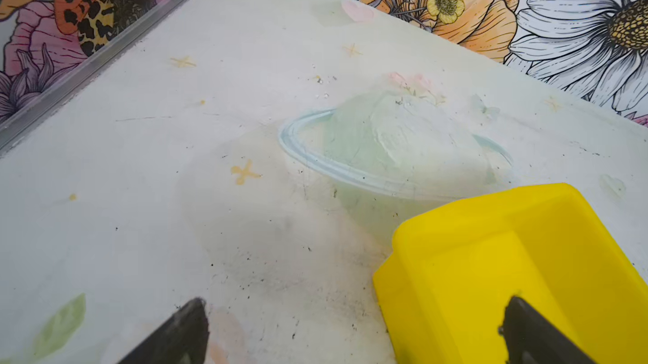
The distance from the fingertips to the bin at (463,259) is 8.1 inches.
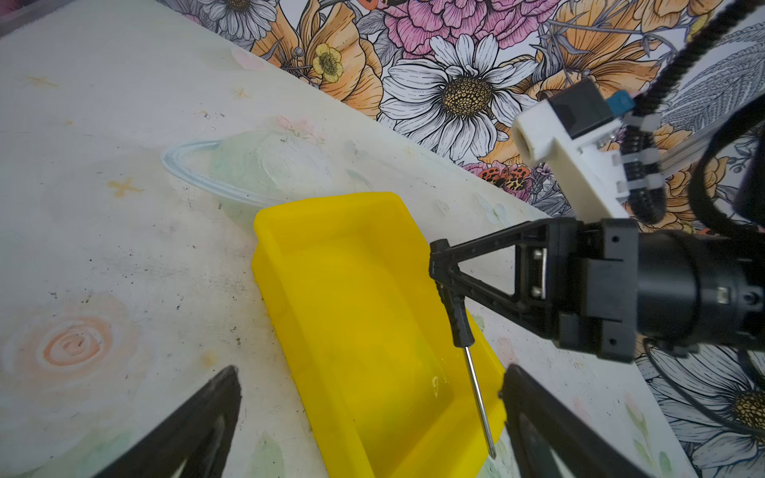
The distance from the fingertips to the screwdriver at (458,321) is 4.4 inches.
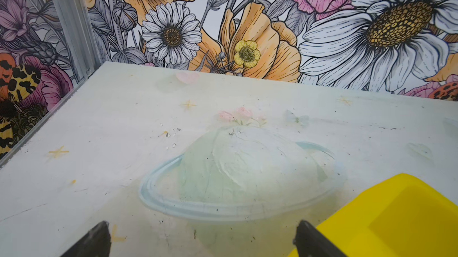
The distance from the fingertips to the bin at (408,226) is 8.0 inches.
